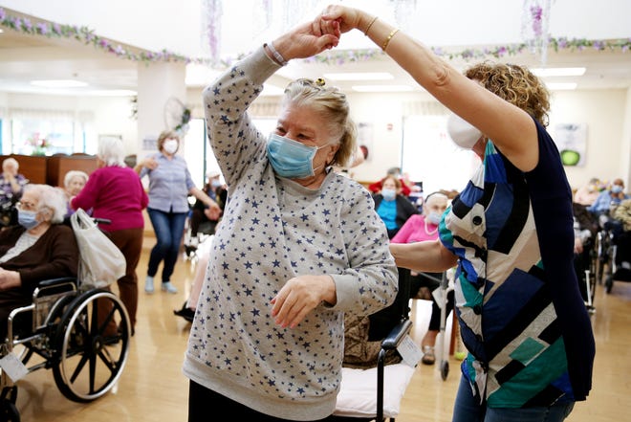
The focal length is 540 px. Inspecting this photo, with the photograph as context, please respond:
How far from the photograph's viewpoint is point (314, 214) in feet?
3.91

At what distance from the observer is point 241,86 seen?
114 centimetres

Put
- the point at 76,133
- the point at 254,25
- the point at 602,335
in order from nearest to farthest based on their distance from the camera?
the point at 602,335 < the point at 254,25 < the point at 76,133

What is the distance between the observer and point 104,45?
256 inches

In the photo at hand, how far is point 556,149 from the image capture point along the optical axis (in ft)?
3.47

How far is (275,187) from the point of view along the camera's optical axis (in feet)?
4.04

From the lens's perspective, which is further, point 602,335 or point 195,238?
point 195,238

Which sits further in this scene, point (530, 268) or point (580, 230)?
point (580, 230)

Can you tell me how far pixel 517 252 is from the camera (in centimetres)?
110

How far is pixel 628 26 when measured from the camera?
602cm

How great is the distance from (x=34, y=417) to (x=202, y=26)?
550 cm

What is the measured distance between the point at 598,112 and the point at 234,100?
452 inches

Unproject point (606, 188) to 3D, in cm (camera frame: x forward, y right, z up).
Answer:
(850, 455, 34)

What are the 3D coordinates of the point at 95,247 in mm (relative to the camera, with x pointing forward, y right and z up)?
(3045, -1233, -203)

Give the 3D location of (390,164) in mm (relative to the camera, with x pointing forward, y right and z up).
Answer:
(12406, 1711, 1068)

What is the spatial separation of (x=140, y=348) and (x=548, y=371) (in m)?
3.30

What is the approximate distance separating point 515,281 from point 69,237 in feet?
8.51

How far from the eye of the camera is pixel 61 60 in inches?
362

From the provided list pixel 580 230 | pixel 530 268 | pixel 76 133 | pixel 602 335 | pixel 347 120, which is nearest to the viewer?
pixel 530 268

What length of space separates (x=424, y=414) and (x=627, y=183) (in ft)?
28.2

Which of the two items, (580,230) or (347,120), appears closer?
(347,120)

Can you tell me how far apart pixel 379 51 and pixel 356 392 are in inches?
231

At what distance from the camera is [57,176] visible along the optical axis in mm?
7504
